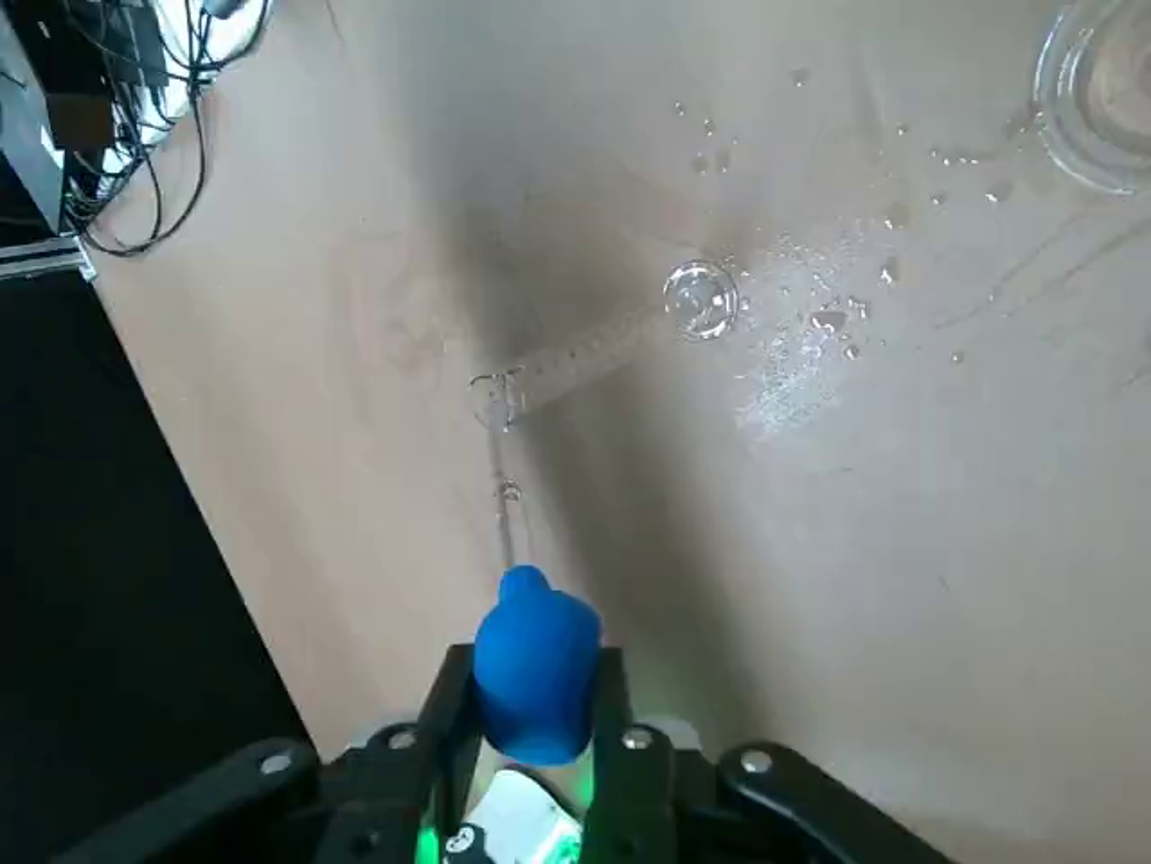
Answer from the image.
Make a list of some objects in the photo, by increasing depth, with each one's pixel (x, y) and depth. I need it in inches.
clear glass dish: [1092, 76], 13.9 in
small clear glass ball: [702, 297], 20.8 in

